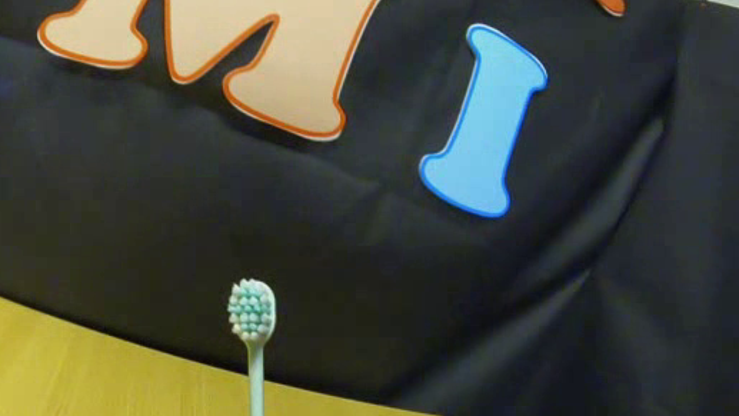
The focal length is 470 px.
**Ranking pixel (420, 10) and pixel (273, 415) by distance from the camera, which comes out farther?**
pixel (420, 10)

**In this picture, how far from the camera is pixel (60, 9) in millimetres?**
359 mm

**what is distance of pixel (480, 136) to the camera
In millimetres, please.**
579 mm

